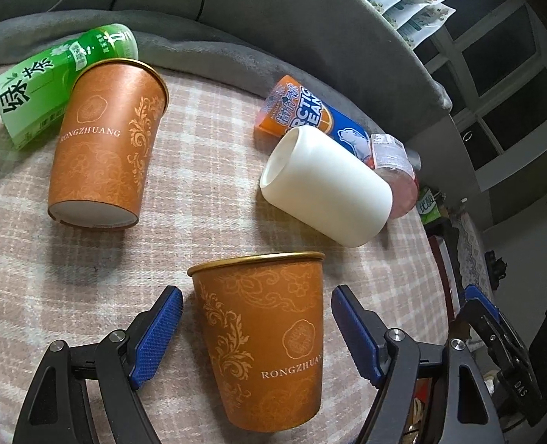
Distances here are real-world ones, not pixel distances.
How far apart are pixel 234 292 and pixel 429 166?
2.266ft

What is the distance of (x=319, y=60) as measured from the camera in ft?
0.883

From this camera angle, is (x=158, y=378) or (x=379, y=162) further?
(x=379, y=162)

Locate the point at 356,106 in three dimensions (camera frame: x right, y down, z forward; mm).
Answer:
(136, -185, 324)

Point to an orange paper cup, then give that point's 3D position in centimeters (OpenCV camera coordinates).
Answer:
(267, 338), at (-0.2, 4.6, 8.3)

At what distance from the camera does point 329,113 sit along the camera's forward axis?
213 mm

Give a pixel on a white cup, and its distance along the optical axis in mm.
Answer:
(325,187), 158 mm

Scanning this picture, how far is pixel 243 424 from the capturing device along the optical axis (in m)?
0.079

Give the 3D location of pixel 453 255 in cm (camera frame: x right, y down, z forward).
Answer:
(82.0, 14.3, 81.4)

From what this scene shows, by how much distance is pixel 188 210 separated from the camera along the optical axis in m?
0.154

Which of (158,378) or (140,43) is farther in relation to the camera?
(140,43)

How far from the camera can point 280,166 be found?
0.173m

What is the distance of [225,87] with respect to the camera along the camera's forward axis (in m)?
0.240

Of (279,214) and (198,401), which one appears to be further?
(279,214)

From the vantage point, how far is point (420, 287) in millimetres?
308

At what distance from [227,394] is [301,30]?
35.9cm

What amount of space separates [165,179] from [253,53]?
0.193m

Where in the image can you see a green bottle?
(62, 77)

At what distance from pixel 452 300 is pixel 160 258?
2.871ft

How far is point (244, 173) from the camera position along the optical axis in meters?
0.199
